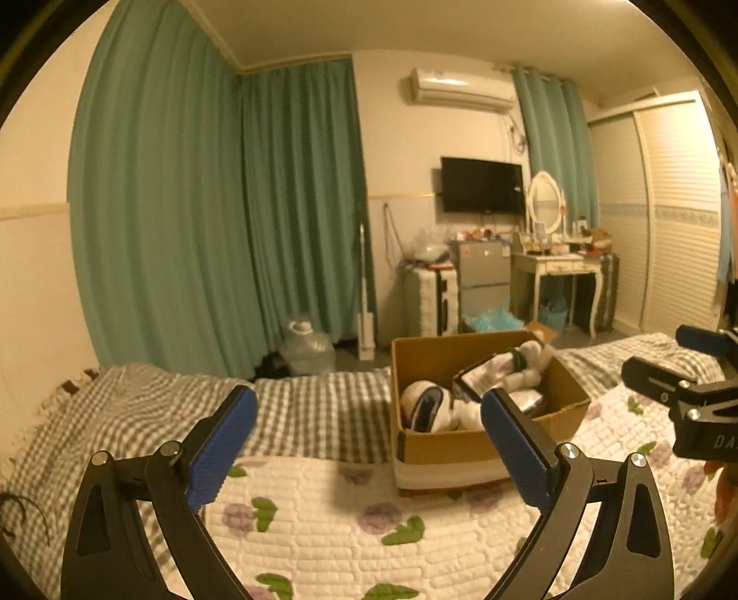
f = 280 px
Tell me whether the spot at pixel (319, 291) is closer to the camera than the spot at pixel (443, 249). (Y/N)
N
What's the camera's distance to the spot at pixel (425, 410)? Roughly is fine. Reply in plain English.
It's roughly 1 foot from the lens.
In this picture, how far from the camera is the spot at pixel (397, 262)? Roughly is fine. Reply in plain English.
Roughly 7 feet from the viewpoint.
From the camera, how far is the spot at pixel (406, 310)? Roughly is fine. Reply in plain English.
Depth: 7 feet.
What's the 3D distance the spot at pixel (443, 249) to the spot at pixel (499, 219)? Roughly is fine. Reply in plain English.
2 feet
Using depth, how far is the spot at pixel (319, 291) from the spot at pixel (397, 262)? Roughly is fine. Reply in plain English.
Around 2 feet, point to point.
